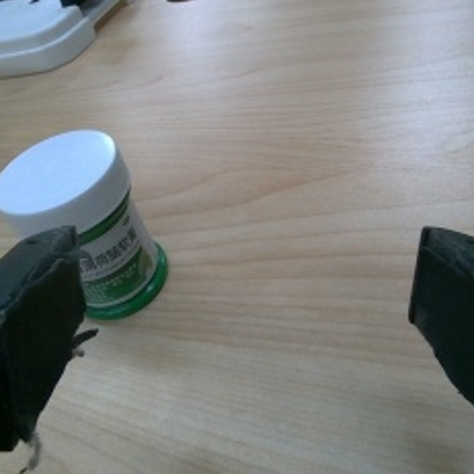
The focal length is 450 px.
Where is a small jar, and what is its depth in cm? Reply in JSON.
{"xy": [62, 185], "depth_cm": 12.6}
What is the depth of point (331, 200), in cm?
17.3
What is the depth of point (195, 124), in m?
0.24
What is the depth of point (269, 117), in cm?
22.4
